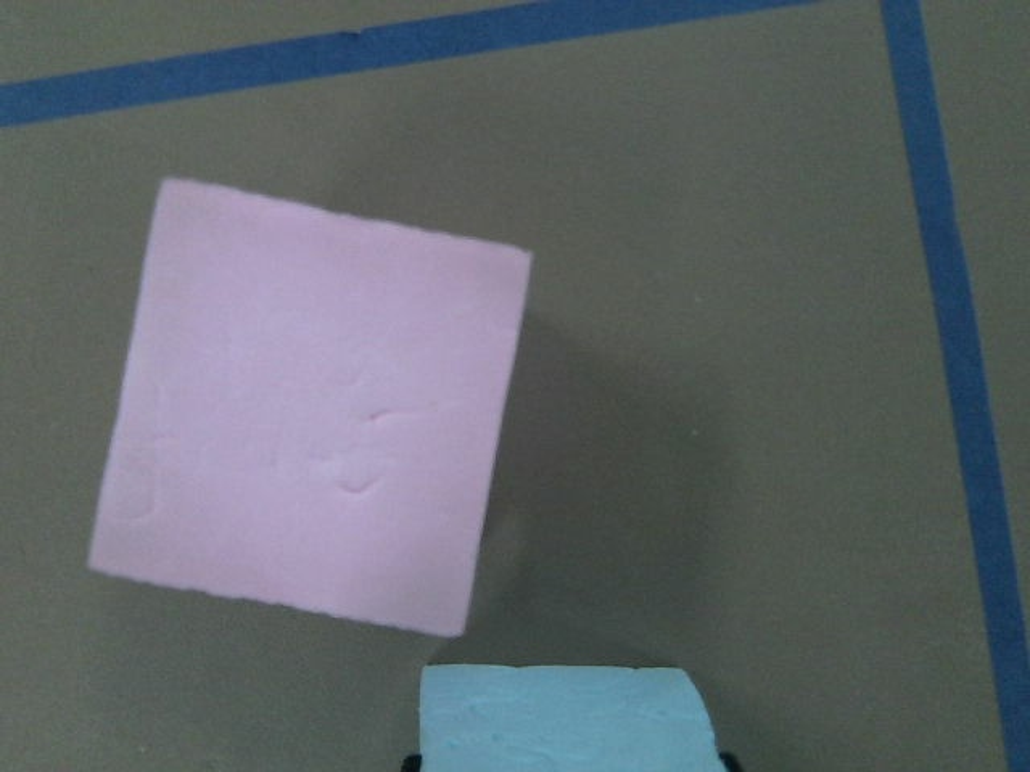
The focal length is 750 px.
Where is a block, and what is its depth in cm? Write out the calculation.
Location: (301, 454)
Opposite edges: (274, 603), (346, 215)
Span in pixels = √((346 - 274)² + (603 - 215)²) = 395 px
Real span ≈ 6.2 cm
Distance = focal length · real span / span in pixels = 750 · 6.2 / 395 = 11.8 cm
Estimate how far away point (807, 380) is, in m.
0.181
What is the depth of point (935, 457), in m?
0.183
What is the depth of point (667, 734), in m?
0.152
